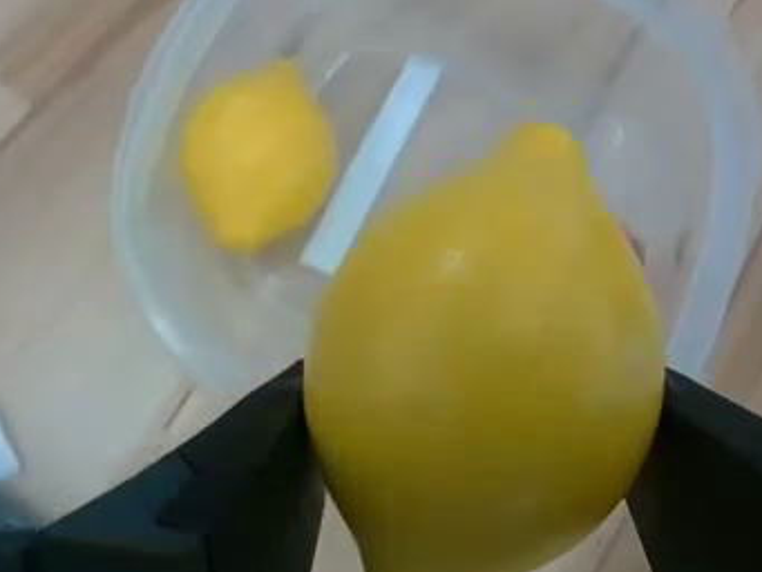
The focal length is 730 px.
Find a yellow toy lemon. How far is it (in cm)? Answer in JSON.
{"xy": [486, 367], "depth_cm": 7.4}
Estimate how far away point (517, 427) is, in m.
0.075
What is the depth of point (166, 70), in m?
0.192
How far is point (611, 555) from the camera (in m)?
0.233
